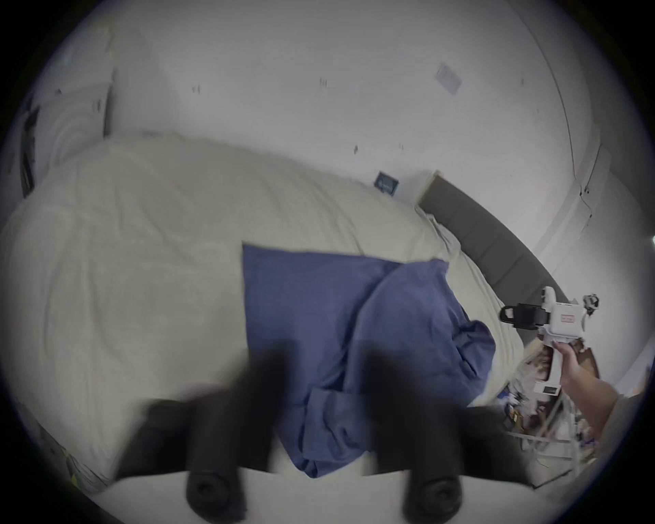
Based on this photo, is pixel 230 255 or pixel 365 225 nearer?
pixel 230 255

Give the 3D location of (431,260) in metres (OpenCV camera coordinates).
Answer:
(0.356, -0.009, 0.609)

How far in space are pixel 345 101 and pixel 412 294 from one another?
3.380ft

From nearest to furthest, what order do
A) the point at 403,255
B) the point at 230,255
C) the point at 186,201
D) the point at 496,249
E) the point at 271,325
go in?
1. the point at 271,325
2. the point at 230,255
3. the point at 186,201
4. the point at 403,255
5. the point at 496,249

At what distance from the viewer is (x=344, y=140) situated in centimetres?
96.9

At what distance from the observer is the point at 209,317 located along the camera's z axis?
0.217 m

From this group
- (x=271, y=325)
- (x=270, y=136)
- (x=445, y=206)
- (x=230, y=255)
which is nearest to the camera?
(x=271, y=325)

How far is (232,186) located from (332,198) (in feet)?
1.141

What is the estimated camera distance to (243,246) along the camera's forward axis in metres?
0.327

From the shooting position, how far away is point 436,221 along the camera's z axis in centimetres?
107.8

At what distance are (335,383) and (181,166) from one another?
685mm

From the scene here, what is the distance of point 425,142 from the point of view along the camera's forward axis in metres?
1.034

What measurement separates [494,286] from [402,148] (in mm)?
973

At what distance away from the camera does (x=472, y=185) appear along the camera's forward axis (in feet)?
4.368

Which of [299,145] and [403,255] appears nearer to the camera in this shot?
[403,255]

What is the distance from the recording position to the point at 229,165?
1.821 ft

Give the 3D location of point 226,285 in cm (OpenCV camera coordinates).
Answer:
(-15.1, 3.4, 26.1)

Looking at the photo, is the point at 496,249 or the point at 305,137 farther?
the point at 305,137

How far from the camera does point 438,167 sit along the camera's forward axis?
117.9 cm

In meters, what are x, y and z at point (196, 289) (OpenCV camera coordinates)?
(-0.187, 0.038, 0.233)

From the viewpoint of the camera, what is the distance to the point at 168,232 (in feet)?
0.881

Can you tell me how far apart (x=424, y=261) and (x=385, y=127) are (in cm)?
89.5

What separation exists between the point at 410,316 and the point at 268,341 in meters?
0.288
